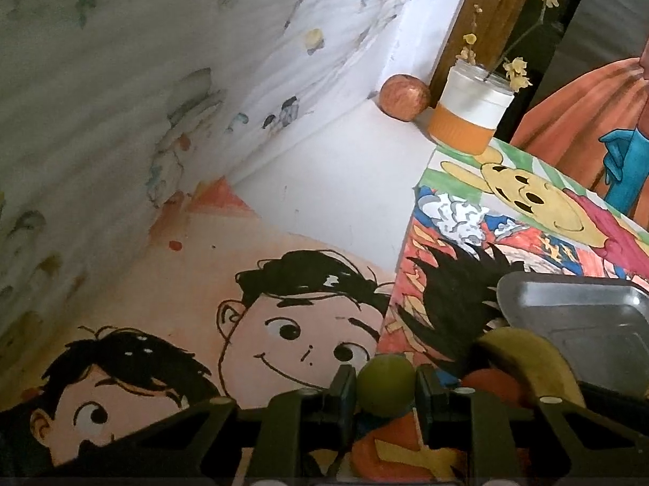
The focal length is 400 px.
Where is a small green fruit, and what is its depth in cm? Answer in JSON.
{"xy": [388, 377], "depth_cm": 14.9}
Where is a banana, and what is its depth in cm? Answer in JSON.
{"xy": [521, 353], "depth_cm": 19.0}
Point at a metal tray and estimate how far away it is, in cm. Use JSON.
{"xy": [614, 334], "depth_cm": 28.1}
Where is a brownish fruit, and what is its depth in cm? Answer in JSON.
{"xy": [403, 98], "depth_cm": 45.7}
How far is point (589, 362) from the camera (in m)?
0.246
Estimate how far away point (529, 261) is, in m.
0.319
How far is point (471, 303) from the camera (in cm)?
25.2
